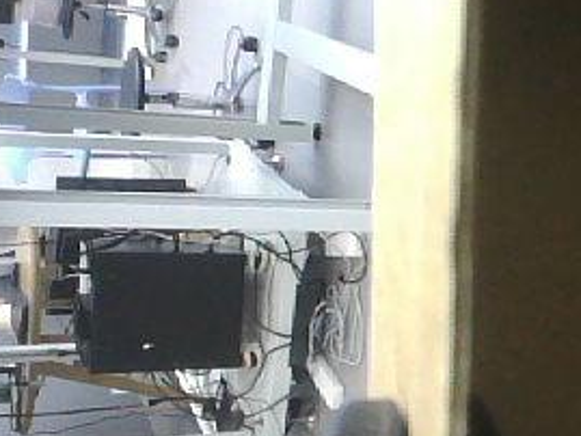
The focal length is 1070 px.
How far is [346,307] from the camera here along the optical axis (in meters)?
2.599

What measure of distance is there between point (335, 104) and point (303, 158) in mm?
271

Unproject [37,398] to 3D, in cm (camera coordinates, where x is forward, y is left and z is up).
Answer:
(340.6, 76.6, -55.2)

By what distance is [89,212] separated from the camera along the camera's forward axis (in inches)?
78.96

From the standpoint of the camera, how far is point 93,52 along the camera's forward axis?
14.430 feet

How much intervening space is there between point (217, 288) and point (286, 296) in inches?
9.51

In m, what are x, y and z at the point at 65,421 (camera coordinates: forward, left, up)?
(3.409, 0.682, -0.627)

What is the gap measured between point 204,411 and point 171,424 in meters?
0.292

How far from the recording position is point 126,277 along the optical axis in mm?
2837

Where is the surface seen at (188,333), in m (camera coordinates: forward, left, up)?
(2.920, 0.269, -0.310)

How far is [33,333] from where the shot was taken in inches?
135.29

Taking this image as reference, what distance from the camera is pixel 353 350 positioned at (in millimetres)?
2579

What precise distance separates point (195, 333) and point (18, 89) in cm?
173.0

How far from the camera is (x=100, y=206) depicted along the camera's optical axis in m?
2.009

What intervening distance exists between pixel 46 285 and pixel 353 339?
4.044 ft

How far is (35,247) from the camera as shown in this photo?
3465 mm

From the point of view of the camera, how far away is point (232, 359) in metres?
2.970
